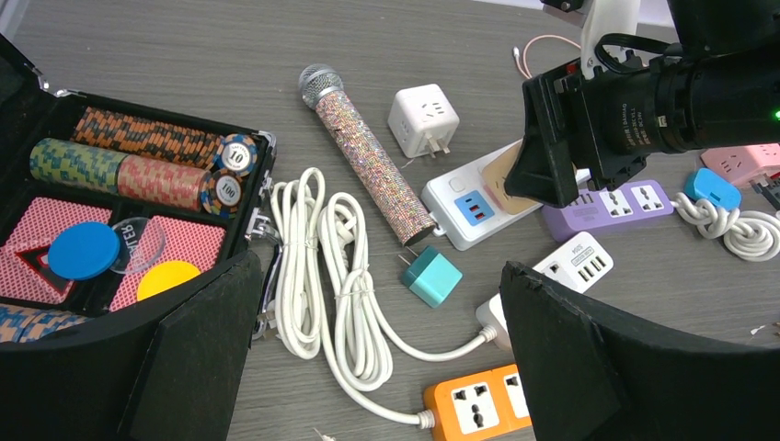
Query: Which of the glitter microphone or the teal adapter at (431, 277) would a wiper moving downward from the image's top border reach sooner?
Result: The glitter microphone.
Query: If the items were listed from top to bottom as they appear in the image, would the teal adapter come after the glitter microphone?
Result: Yes.
